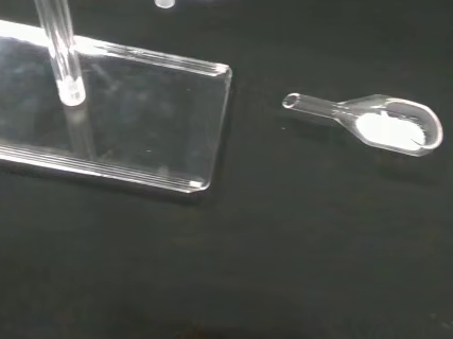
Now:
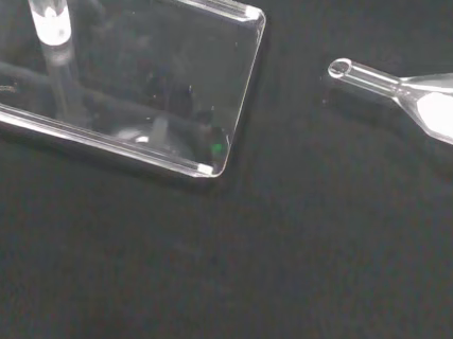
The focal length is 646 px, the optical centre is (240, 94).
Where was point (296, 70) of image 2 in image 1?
[259, 107]
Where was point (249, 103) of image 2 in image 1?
[225, 134]
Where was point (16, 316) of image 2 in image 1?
[59, 305]
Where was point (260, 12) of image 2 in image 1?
[227, 67]
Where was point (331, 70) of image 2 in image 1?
[284, 103]
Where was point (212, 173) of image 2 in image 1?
[201, 186]
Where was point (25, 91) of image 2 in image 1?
[54, 142]
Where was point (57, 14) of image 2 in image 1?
[74, 79]
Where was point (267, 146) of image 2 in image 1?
[242, 165]
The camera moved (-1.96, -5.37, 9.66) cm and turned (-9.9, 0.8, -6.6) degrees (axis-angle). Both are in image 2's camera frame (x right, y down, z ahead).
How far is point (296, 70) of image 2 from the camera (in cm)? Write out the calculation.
Same point in image 1: (259, 107)
Lens distortion: small
Corrected for the turn = (259, 107) rotated by (9.9, -0.8, 6.6) degrees = (255, -4)
Disparity in y = -4 - 70 = -74 px
Pixels from centre = -4 - 94 = -98 px
Depth = (focal length × move down - pixels from centre × move ahead) / disparity = (646 × (-5.37) - (-98) × 9.66) / (-74) = (-3469.02 - (-946.68)) / (-74) = -2522.34 / (-74) = 34.1 cm
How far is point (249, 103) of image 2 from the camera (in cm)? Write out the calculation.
Same point in image 1: (225, 134)
Lens distortion: small
Corrected for the turn = (225, 134) rotated by (9.9, -0.8, 6.6) degrees = (218, 20)
Disparity in y = 20 - 103 = -83 px
Pixels from centre = 20 - 94 = -74 px
Depth = (focal length × move down - pixels from centre × move ahead) / disparity = (646 × (-5.37) - (-74) × 9.66) / (-83) = (-3469.02 - (-714.84)) / (-83) = -2754.18 / (-83) = 33.2 cm
